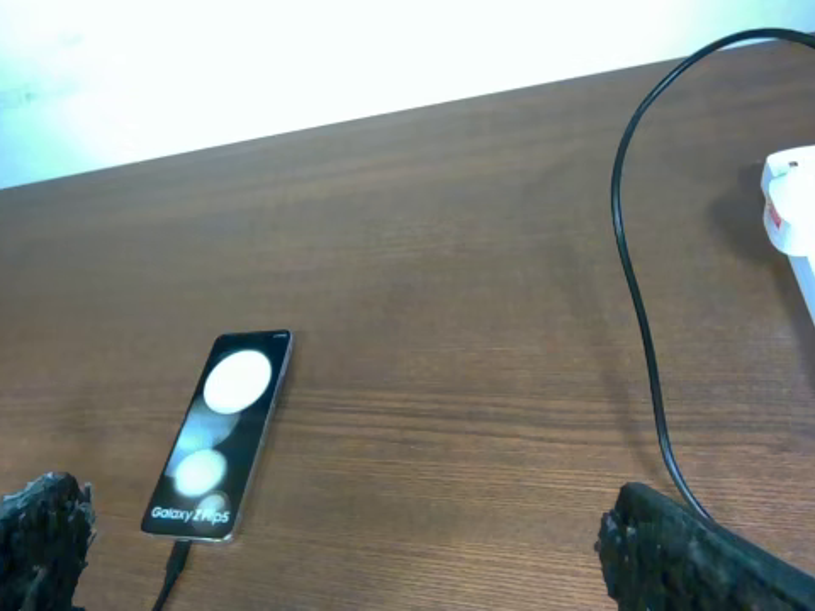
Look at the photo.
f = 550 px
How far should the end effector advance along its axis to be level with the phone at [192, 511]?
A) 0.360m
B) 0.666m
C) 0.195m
C
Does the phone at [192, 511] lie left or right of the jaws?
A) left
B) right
A
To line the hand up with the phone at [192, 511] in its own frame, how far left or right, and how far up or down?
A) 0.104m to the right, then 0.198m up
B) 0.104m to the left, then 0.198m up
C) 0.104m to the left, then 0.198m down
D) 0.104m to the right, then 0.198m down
C
